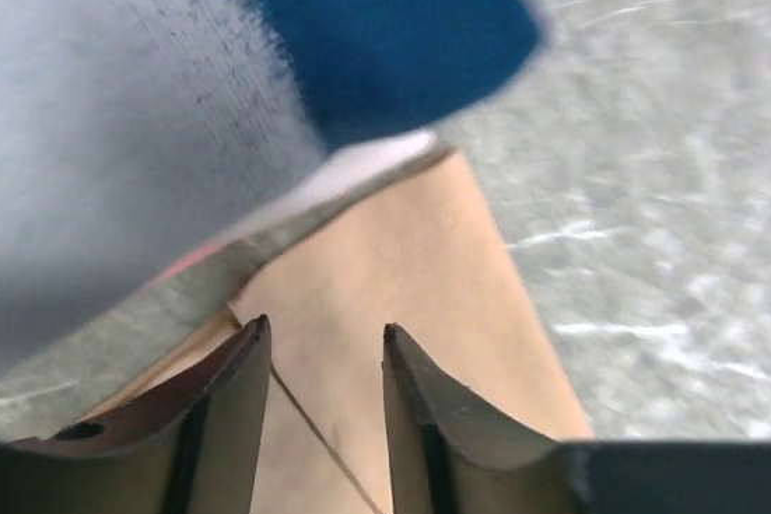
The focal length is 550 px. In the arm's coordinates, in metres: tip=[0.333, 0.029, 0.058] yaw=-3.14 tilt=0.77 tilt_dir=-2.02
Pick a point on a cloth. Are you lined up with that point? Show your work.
Cloth: at (118, 90)
Going straight down, the gripper lands at: (277, 292)
Error right in the image ≈ -0.048 m
Error up in the image ≈ 0.054 m
Image right, in the arm's axes = (cos(yaw), sin(yaw)) = (cos(-3.14), sin(-3.14)) = (-1.000, -0.002)
Image up, in the arm's axes = (-sin(yaw), cos(yaw)) = (0.002, -1.000)
Move = error right × image right + error up × image up = -0.048 × (-1.000, -0.002) + 0.054 × (0.002, -1.000) = (0.048, -0.054) m
Goal = tip + move = (0.333, 0.029) + (0.048, -0.054) = (0.381, -0.025) m
Distance to move = √(0.048² + (-0.054)²) = 0.072 m
Lined up (within 0.02 m)? 0.072 ≥ 0.02, so no
